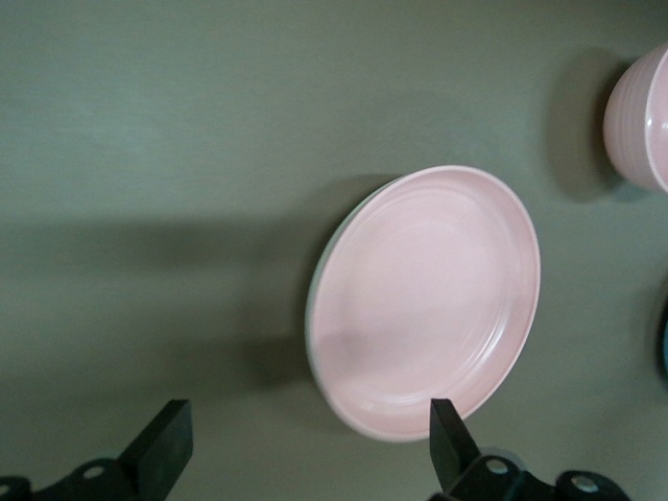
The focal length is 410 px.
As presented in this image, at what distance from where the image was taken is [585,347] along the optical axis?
40.3 cm

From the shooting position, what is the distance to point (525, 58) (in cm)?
31.5

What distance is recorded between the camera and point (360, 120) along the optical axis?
0.27 metres

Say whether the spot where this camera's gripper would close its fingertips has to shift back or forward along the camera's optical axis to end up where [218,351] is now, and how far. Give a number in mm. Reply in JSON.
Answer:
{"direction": "forward", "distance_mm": 89}

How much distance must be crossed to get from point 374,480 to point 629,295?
1.067ft

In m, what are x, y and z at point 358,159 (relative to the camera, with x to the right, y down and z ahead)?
(0.014, -0.064, 0.271)

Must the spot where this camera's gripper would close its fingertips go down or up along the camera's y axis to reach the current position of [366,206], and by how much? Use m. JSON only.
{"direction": "up", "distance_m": 0.093}

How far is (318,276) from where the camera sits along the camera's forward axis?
0.830 ft

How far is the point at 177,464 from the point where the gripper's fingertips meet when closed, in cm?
5.3

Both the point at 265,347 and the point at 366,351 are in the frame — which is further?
the point at 366,351

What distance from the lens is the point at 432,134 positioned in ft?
0.96

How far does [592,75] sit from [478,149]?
0.457 feet

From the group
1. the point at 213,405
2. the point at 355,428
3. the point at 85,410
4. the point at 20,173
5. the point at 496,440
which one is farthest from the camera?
the point at 496,440

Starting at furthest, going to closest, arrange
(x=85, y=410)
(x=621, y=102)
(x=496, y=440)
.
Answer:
(x=496, y=440)
(x=621, y=102)
(x=85, y=410)

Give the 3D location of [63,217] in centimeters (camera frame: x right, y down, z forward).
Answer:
(-14.3, -2.0, 20.9)

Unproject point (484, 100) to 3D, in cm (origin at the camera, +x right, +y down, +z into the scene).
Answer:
(11.2, -11.7, 30.6)

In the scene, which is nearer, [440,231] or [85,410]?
[85,410]

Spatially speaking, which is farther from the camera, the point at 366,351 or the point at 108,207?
the point at 366,351

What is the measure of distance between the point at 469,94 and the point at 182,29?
0.20m

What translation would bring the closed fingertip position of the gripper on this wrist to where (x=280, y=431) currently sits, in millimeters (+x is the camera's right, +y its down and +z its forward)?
(-29, 60, 115)

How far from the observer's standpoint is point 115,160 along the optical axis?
0.703 ft

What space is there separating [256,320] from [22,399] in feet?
0.42

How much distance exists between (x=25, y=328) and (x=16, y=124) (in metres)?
0.10

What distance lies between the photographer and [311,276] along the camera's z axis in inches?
10.65

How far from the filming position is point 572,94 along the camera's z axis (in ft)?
1.12

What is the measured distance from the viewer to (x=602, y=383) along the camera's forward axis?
1.394 feet

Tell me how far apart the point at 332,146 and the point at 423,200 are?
7.3 cm
